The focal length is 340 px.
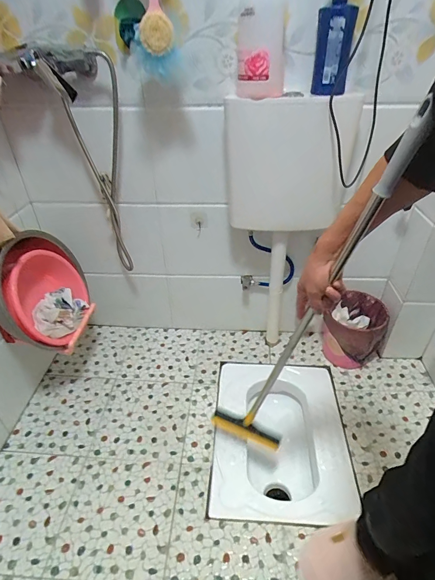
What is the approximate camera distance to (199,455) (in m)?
1.06

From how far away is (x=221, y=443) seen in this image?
42.84 inches

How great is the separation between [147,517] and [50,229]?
967 millimetres

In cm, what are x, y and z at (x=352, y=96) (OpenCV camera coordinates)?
(37.0, -52.9, 92.6)

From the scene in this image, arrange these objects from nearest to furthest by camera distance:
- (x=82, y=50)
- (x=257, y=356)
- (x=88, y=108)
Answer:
(x=82, y=50), (x=88, y=108), (x=257, y=356)

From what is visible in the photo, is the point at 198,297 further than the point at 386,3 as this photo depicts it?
Yes

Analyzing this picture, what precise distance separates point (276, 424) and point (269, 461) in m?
0.13

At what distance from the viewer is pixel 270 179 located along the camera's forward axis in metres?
1.02

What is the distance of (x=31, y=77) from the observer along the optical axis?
0.84 metres

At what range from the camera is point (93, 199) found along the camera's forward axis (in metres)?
1.13

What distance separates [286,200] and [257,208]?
0.317ft

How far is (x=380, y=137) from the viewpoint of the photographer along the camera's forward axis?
3.360 ft

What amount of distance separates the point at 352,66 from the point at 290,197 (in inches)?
14.28

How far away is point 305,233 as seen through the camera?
1.16m

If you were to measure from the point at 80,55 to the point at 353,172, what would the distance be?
0.81 meters

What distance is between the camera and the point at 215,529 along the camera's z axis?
906 millimetres

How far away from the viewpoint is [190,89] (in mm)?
957

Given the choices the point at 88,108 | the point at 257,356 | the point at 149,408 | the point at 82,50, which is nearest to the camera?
the point at 82,50

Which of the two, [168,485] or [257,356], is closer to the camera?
[168,485]

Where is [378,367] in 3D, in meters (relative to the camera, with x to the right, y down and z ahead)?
(0.630, 0.303, 1.323)

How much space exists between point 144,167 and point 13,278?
22.68 inches

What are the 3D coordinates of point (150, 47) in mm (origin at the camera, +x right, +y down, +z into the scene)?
(-162, -586, 819)

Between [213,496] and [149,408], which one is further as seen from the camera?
[149,408]
